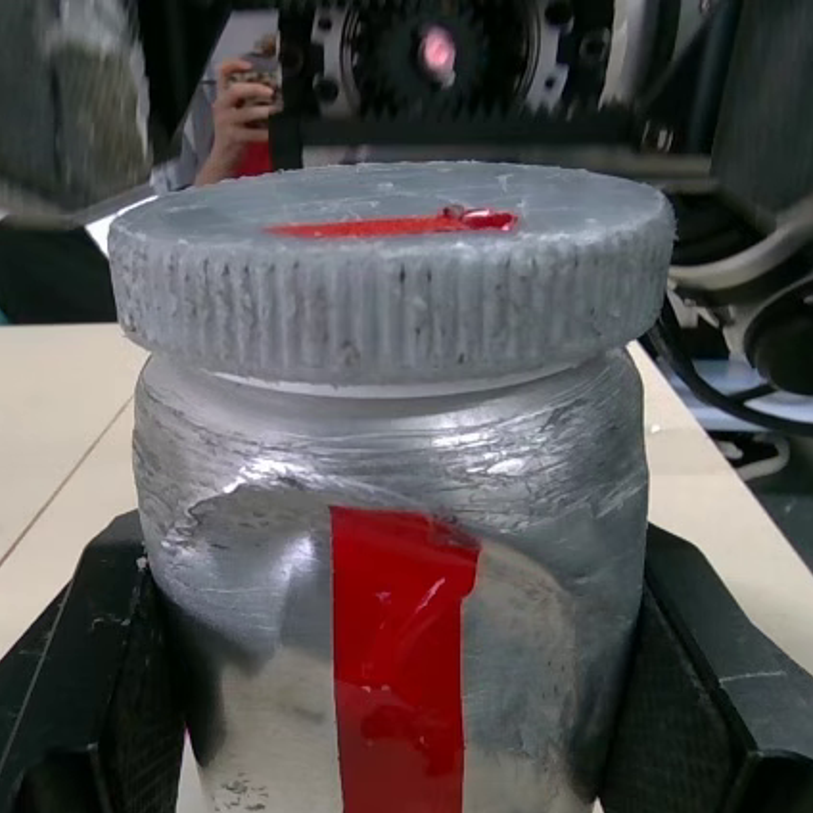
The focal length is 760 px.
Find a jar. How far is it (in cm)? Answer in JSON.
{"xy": [388, 652], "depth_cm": 6.2}
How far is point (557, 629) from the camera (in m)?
0.063
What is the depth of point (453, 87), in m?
0.120
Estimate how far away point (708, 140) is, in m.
0.095
